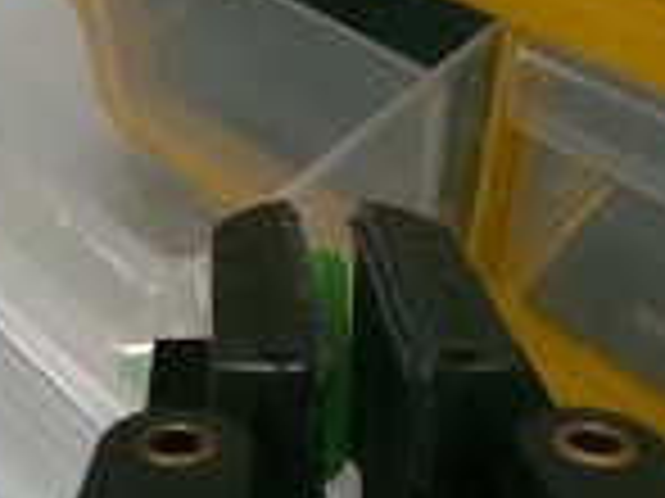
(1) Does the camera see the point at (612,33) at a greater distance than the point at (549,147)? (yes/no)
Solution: no
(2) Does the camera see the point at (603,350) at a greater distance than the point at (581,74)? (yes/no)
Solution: yes
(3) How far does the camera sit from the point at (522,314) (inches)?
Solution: 10 inches
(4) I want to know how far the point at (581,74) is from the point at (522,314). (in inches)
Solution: 3 inches
